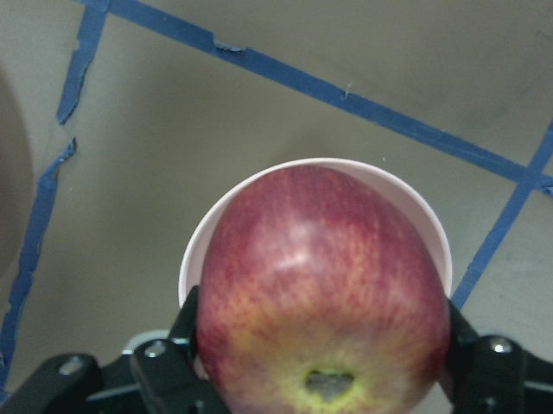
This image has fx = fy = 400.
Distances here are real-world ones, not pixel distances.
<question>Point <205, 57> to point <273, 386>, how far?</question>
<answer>roughly 152mm</answer>
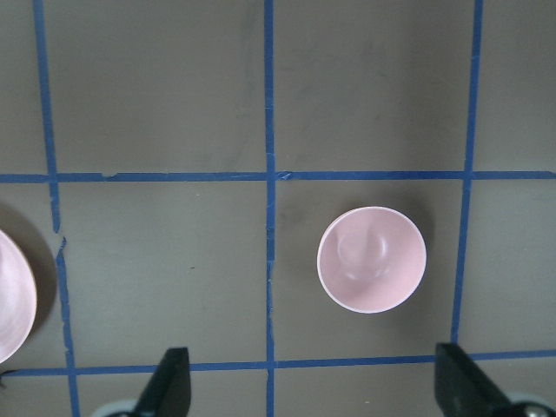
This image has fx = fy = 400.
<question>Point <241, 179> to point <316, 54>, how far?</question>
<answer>roughly 161mm</answer>
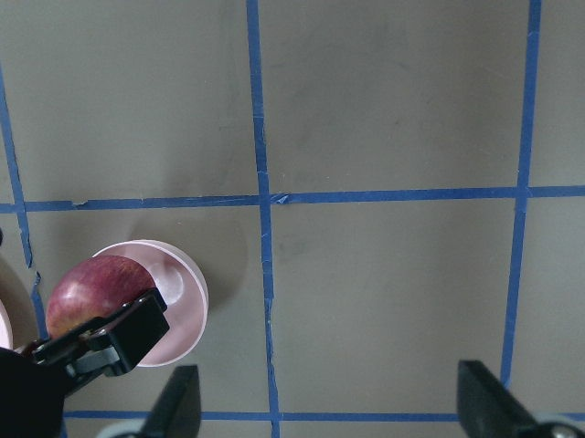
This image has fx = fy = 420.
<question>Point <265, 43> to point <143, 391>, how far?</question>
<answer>roughly 376mm</answer>
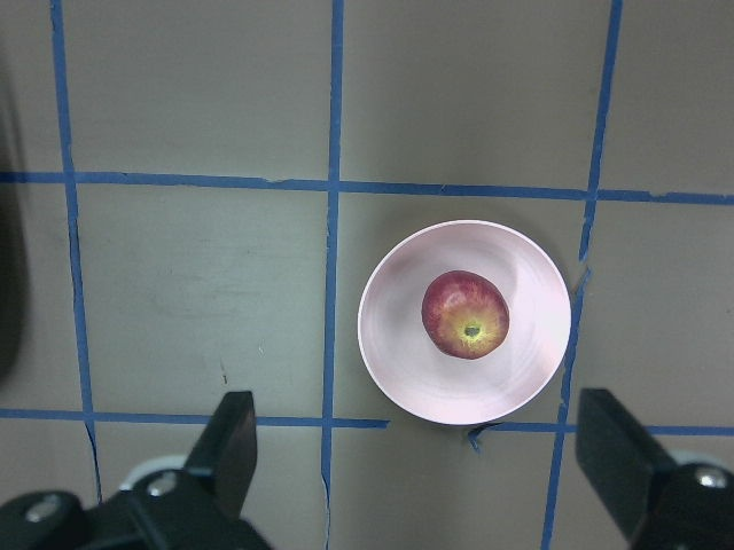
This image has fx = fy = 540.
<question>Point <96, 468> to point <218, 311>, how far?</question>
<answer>roughly 213mm</answer>
